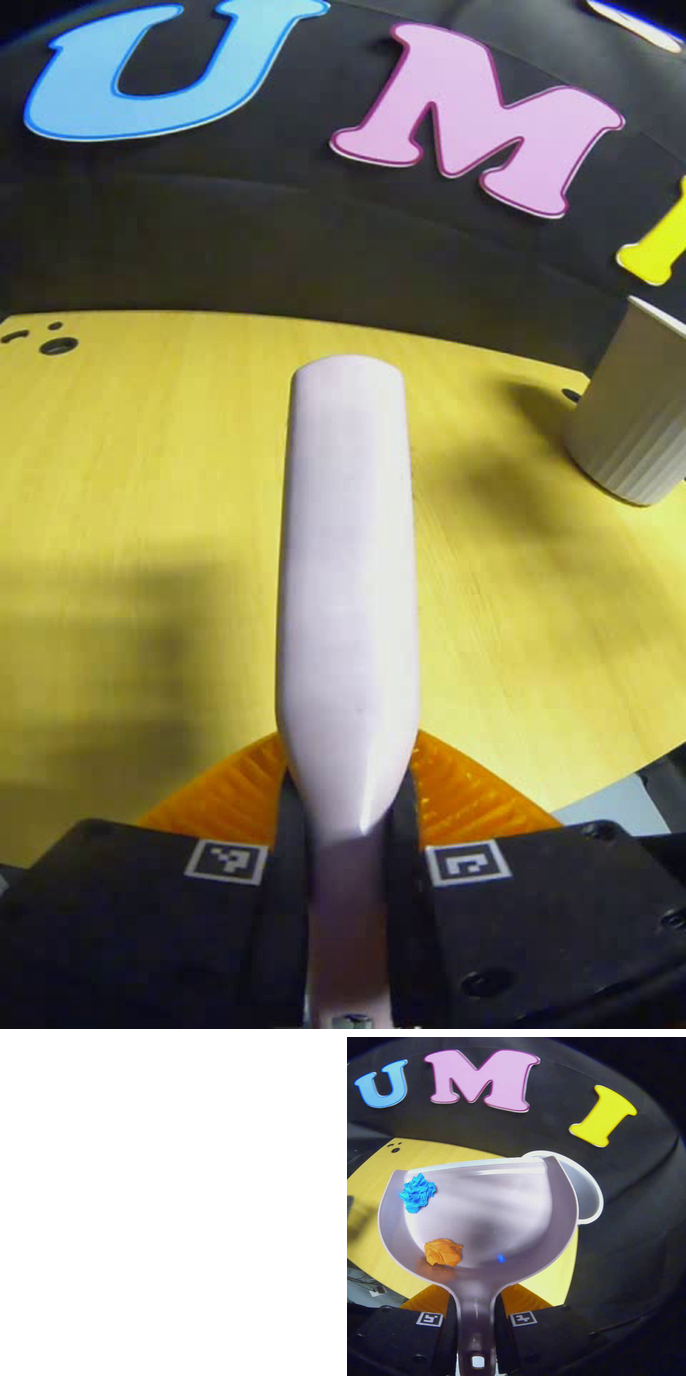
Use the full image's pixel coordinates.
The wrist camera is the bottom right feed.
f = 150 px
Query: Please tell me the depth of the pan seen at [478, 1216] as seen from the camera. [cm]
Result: 16.8
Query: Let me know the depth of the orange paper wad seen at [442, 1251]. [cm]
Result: 13.5
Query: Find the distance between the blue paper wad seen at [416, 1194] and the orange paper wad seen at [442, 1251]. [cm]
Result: 8.7
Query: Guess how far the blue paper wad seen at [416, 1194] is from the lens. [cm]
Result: 15.3
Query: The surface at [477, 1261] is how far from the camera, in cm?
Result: 14.5
